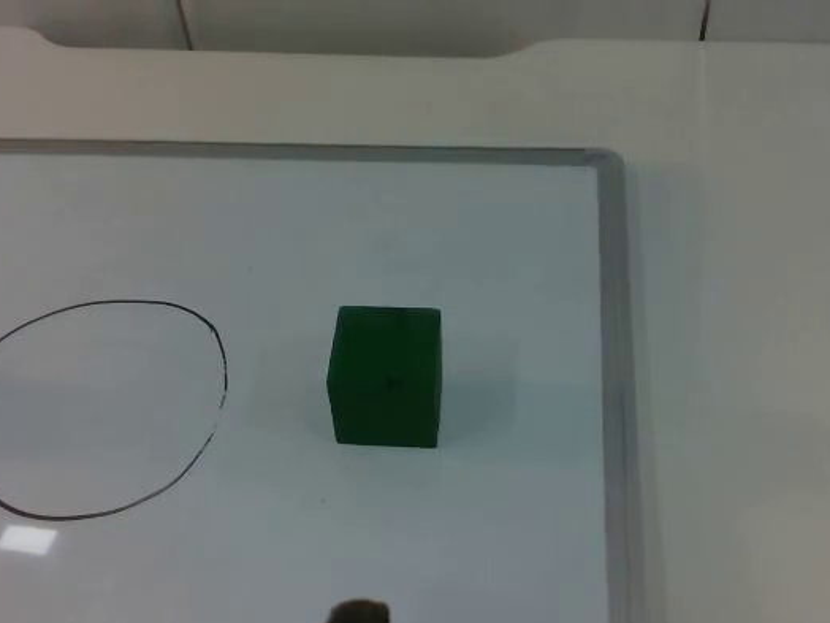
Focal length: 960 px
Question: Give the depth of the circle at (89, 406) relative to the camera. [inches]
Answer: Looks like 19.4 in.

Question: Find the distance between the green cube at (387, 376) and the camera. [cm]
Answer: The depth is 42.5 cm.

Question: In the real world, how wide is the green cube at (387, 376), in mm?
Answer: The green cube at (387, 376): about 51 mm.

